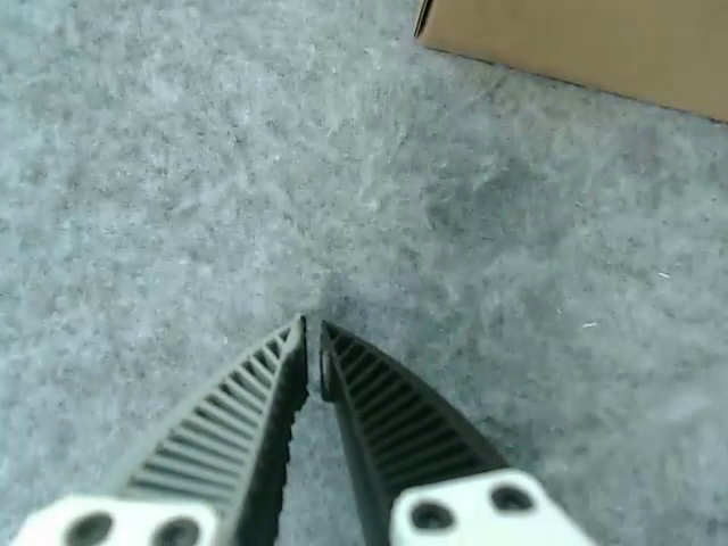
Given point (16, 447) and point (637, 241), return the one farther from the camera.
point (637, 241)
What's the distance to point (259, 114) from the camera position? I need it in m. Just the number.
0.168
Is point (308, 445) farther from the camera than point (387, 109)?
no
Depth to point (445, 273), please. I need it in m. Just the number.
0.162
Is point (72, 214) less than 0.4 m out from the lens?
yes
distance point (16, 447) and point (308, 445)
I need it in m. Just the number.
0.080
